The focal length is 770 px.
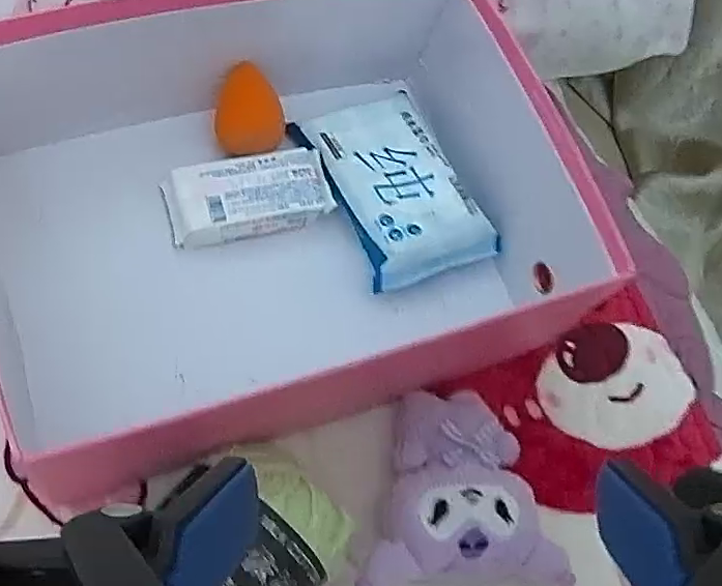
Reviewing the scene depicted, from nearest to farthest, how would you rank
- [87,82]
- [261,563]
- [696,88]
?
[261,563] → [87,82] → [696,88]

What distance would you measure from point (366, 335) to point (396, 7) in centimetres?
19.0

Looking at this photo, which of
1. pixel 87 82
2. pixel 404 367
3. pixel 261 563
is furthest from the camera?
pixel 87 82

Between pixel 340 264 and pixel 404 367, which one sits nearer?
pixel 404 367

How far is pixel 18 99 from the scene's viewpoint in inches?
14.66

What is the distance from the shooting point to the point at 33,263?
1.280 ft

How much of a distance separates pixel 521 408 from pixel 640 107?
578mm

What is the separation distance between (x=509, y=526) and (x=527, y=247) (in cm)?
15.8

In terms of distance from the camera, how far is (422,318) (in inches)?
17.13

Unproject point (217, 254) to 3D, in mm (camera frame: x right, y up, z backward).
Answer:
(-79, 21, -420)

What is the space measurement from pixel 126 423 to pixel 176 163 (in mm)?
154

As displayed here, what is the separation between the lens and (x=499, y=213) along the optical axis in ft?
1.475

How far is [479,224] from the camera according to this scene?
0.437m

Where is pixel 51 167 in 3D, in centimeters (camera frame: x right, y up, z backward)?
(-17.8, 7.2, -41.5)

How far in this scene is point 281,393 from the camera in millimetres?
293

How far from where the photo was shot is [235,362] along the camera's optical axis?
0.398m

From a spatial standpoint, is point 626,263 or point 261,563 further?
point 626,263

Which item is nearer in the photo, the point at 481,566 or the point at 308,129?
the point at 481,566

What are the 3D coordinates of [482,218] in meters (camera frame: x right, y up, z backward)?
(0.069, 0.043, -0.439)

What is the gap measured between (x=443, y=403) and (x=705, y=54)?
23.62 inches

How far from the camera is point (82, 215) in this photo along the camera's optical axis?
408 mm

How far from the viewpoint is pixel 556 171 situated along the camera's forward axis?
0.389 metres

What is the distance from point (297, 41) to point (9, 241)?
196 mm
